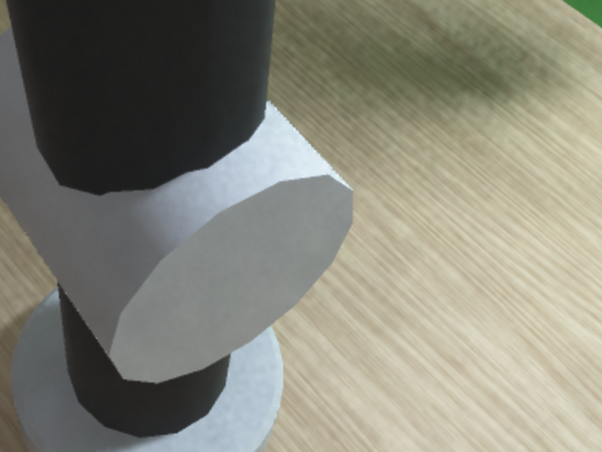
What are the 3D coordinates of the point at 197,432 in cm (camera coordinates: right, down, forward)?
(-5.1, 10.1, 47.2)

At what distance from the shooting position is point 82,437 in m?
0.462

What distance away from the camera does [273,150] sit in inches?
12.76

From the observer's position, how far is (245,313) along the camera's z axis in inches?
14.61

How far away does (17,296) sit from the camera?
1.780 feet

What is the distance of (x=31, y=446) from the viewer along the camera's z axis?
469 mm

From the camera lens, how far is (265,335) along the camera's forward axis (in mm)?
511

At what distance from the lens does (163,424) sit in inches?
18.09

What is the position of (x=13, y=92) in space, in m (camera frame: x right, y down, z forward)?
(-0.104, -0.048, 0.341)

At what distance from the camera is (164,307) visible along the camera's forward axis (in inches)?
12.81

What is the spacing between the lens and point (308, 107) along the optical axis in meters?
0.662
